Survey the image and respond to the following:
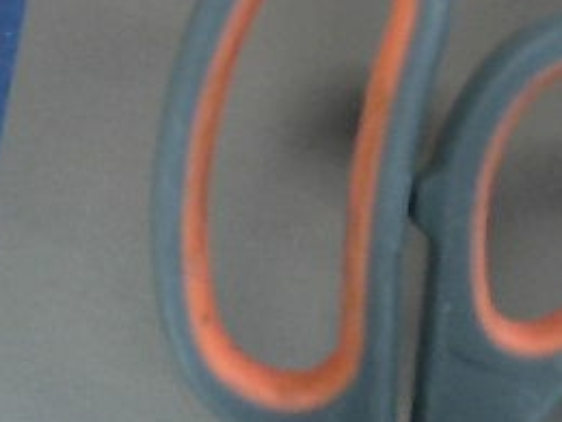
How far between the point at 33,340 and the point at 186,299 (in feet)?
0.115

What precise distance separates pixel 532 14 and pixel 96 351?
95 mm

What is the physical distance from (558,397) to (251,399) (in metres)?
0.056

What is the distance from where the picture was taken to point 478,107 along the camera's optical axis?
0.488 ft

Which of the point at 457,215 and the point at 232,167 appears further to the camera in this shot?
the point at 232,167

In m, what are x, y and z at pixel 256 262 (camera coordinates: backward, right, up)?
(-0.174, -0.004, -0.009)

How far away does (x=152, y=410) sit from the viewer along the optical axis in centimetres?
18.1

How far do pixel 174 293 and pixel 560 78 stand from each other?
0.072m

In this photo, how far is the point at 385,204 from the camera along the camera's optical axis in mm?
146

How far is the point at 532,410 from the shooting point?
0.162 m

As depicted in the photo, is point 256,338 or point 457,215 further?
point 256,338

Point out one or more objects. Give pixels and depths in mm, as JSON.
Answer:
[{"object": "scissors", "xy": [400, 256], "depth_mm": 148}]

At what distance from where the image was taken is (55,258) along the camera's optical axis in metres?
0.177

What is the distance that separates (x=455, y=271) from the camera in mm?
147

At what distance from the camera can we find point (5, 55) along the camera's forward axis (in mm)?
171

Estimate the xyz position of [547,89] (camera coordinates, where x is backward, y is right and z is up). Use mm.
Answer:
(-164, 44, 20)

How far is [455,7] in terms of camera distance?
0.163m
